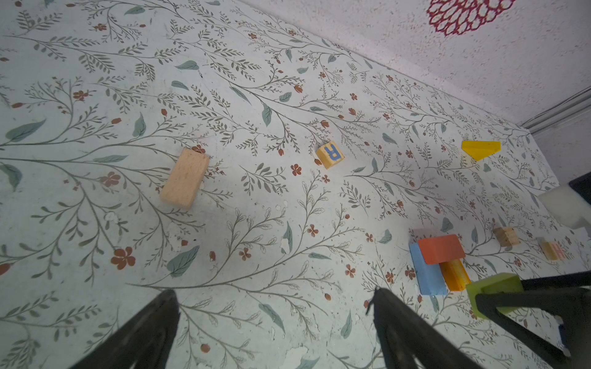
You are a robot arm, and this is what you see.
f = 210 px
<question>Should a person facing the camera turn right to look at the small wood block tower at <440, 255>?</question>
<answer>no</answer>
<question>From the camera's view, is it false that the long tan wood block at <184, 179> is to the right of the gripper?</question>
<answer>yes</answer>
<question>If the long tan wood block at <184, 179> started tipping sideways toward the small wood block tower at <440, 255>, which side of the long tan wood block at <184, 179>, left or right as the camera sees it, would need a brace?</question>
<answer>right</answer>
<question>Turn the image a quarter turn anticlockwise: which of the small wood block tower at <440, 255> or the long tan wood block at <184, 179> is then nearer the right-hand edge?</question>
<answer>the small wood block tower</answer>
